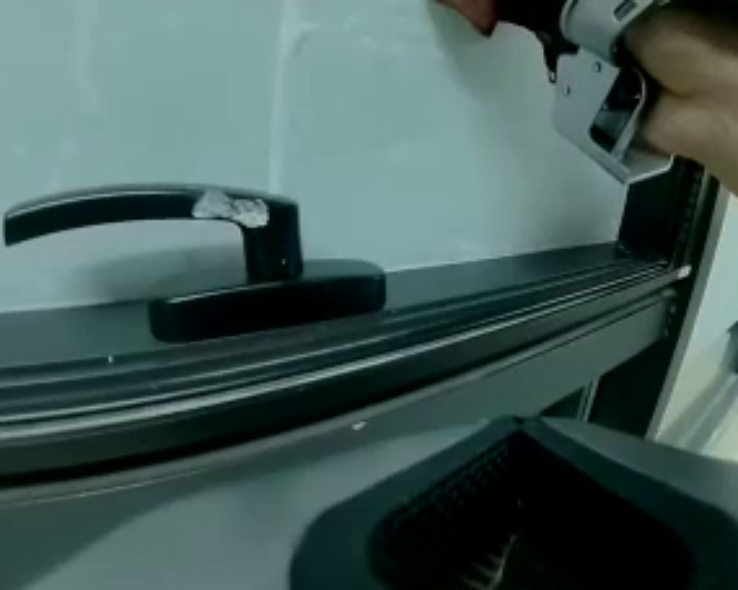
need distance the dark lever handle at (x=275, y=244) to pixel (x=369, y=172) about 0.087 m
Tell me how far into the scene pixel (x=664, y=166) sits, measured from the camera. about 0.167 m
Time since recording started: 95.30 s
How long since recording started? It has been 95.30 s since recording started.
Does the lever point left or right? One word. Left
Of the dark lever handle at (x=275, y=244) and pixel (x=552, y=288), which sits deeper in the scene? pixel (x=552, y=288)
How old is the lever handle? I can't tell the lever handle's age from the photo.
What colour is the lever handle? Black or very dark
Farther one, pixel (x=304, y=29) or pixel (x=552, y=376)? pixel (x=552, y=376)
